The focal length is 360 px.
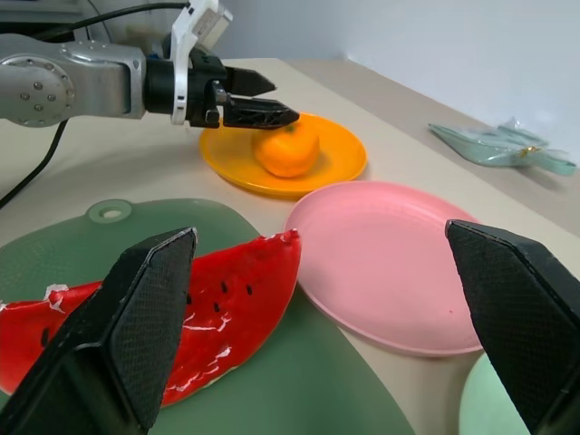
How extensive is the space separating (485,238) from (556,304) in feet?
0.078

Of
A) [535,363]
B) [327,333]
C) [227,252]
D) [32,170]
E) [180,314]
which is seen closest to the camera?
[535,363]

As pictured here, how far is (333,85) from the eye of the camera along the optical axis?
0.696 m

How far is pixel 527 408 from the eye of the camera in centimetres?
6.7

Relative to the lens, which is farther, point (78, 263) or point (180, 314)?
point (78, 263)

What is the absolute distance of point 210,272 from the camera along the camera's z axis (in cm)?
19.5

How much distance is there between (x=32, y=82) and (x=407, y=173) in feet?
1.267

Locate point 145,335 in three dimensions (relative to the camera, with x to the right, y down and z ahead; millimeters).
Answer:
(-27, 23, 68)

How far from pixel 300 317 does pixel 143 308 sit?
7.68 inches

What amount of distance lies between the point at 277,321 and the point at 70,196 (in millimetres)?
239

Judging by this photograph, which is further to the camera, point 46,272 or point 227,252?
point 46,272

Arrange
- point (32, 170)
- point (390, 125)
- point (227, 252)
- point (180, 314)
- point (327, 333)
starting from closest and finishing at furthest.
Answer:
point (180, 314) → point (227, 252) → point (327, 333) → point (32, 170) → point (390, 125)

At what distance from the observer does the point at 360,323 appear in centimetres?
24.8

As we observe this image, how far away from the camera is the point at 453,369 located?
0.759 feet

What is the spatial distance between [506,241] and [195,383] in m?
0.182

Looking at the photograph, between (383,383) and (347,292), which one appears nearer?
(383,383)

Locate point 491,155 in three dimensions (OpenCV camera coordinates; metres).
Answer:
(0.291, -0.087, 0.502)

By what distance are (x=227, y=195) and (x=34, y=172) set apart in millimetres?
192

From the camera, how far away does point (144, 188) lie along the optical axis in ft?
1.164

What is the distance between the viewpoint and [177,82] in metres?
0.303

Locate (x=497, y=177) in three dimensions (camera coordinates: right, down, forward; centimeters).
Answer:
(28.0, -5.3, 47.0)

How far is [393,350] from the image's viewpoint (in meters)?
0.239

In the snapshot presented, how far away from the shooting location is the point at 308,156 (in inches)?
14.96
